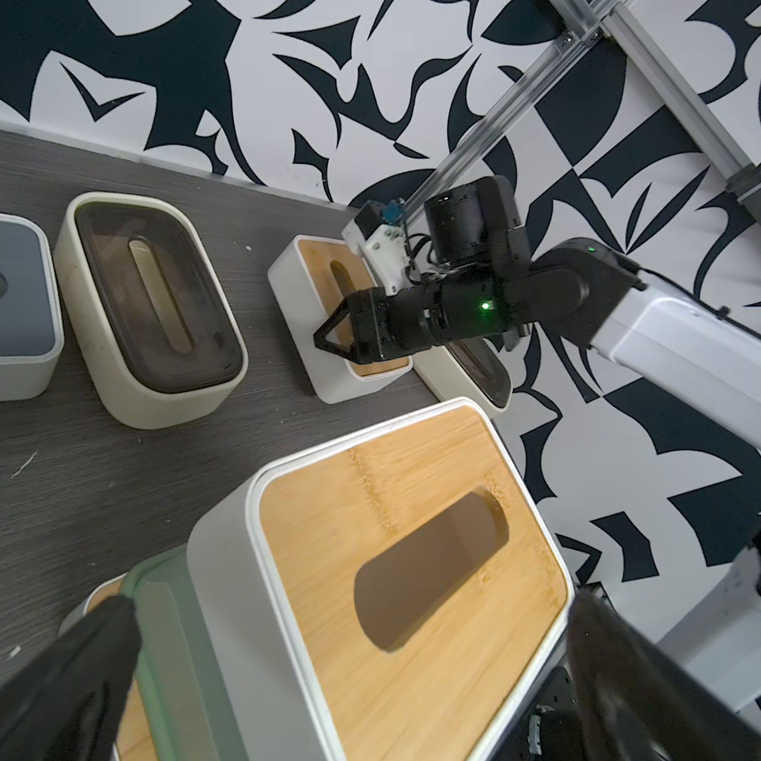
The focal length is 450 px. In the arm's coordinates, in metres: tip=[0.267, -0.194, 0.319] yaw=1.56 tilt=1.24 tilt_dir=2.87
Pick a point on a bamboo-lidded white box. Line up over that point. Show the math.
Bamboo-lidded white box: pixel (379, 575)
Going straight down, the gripper lands at: (61, 713)
Error right in the picture ≈ 0.058 m
Error up in the picture ≈ 0.031 m
Picture right, in the arm's axes = (cos(yaw), sin(yaw)) = (cos(1.56), sin(1.56)) = (0.011, 1.000)
Picture up, in the arm's axes = (-sin(yaw), cos(yaw)) = (-1.000, 0.011)
Move = error right × picture right + error up × picture up = 0.058 × (0.011, 1.000) + 0.031 × (-1.000, 0.011) = (-0.030, 0.058) m
Goal = tip + move = (0.267, -0.194) + (-0.030, 0.058) = (0.237, -0.136) m
Distance to move = √((-0.030)² + 0.058²) = 0.065 m
Lined up before the move (within 0.02 m)? 0.065 ≥ 0.02, so no
